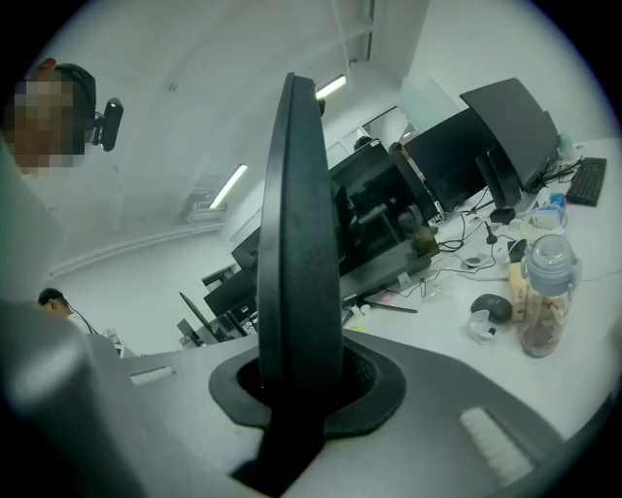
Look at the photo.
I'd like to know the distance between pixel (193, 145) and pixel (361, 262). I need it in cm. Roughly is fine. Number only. 320
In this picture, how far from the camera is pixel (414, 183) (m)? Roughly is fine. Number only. 0.59
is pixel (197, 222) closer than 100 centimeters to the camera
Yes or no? No
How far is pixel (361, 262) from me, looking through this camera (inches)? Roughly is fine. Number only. 17
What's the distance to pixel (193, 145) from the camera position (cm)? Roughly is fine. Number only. 181
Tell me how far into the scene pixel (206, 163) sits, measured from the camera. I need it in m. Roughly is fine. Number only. 2.30
